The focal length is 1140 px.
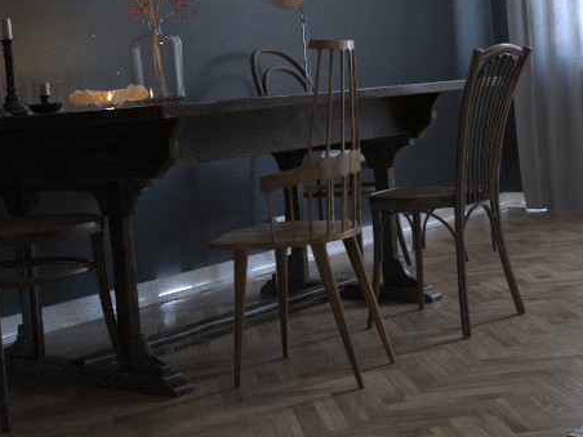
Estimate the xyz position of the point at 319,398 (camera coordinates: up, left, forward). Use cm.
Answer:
(-43, -7, 274)

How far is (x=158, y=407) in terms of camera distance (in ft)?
9.09

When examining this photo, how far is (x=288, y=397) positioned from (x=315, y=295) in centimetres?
110

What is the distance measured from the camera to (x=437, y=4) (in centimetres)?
583

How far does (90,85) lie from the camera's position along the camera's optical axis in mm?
4001

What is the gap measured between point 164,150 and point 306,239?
41 centimetres

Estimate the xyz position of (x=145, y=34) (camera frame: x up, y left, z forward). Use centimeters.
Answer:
(68, 54, 420)

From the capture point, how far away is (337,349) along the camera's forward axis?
3.23 metres

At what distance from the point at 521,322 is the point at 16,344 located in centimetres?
146

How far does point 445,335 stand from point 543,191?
294cm

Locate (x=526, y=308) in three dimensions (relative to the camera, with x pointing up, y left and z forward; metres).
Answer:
(-0.28, -0.73, 3.58)

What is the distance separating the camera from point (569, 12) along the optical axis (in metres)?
5.78

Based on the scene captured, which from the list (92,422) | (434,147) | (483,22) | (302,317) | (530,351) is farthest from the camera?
(483,22)

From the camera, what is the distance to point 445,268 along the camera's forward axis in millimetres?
4448

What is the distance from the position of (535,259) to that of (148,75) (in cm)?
170

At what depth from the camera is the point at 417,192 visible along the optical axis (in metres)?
3.43

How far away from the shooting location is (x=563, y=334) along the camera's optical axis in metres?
3.20

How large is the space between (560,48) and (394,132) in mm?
2509

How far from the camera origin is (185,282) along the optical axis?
4346mm

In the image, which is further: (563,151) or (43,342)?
(563,151)

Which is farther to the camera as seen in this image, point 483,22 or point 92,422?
point 483,22

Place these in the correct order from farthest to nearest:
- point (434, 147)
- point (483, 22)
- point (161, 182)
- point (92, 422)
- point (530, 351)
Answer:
point (483, 22) > point (434, 147) > point (161, 182) > point (530, 351) > point (92, 422)

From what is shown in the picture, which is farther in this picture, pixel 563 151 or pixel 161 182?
pixel 563 151
